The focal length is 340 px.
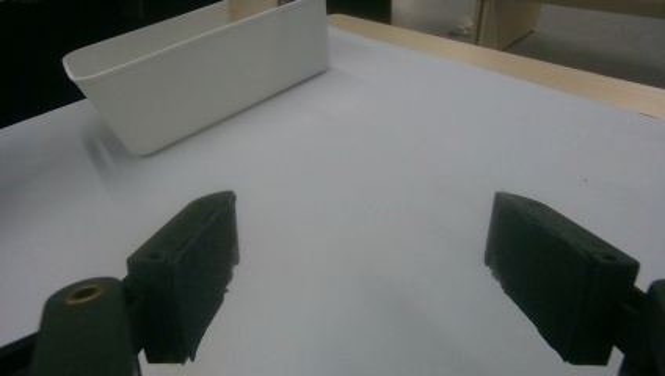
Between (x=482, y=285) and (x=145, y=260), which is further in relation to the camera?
(x=482, y=285)

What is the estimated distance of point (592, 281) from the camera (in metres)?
0.064

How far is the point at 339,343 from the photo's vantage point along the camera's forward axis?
0.638ft

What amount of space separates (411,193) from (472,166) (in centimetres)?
5.9

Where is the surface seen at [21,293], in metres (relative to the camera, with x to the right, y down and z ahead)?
(-0.229, 0.078, 0.250)

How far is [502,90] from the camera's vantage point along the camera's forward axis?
36.1 cm

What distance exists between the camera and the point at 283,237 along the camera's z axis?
256mm

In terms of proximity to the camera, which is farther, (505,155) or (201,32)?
(201,32)

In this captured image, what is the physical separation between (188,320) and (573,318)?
0.254 ft

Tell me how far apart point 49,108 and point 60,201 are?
32.0cm

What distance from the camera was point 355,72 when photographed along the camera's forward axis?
43.2 cm

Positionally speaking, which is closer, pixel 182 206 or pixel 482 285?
pixel 482 285

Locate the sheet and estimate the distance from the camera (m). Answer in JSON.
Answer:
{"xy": [369, 195], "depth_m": 0.276}

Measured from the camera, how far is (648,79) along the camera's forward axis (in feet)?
4.961

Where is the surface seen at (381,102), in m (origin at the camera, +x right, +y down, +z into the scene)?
(0.055, -0.094, 0.373)

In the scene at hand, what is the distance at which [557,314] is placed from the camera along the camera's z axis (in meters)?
0.073

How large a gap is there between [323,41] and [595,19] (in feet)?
7.815

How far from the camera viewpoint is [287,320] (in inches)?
8.22
